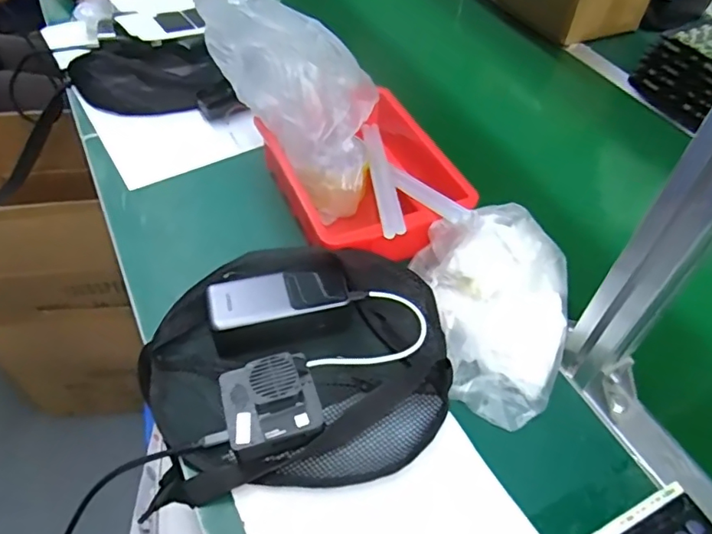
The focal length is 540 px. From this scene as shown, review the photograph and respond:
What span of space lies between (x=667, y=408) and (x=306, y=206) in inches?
30.08

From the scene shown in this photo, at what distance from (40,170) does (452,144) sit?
2.557 feet

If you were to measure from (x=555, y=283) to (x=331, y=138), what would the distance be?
11.06 inches

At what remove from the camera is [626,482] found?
1.491ft

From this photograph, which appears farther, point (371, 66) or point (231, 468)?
point (371, 66)

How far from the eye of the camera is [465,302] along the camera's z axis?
0.535 meters

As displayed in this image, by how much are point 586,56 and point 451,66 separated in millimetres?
292

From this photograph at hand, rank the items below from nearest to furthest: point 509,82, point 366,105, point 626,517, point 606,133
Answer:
point 626,517, point 366,105, point 606,133, point 509,82

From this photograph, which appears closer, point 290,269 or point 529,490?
point 529,490

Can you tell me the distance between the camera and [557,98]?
103.4 cm

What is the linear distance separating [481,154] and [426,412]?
0.768 metres

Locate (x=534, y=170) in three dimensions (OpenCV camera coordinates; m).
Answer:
(0.351, -0.189, 1.066)

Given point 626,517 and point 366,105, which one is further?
point 366,105

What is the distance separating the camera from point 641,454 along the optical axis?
0.470 m

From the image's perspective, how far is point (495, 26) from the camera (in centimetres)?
110.5

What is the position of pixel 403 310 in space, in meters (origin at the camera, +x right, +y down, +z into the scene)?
(0.046, 0.042, 0.526)

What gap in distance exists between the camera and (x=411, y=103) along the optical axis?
120.4 centimetres

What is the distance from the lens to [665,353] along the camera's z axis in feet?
3.104

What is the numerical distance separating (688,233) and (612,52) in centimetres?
80.0

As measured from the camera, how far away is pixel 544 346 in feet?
1.631

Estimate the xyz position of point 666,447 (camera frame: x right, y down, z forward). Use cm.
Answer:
(27.3, 15.9, 47.7)

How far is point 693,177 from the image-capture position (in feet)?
1.124

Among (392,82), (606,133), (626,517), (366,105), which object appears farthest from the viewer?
(392,82)
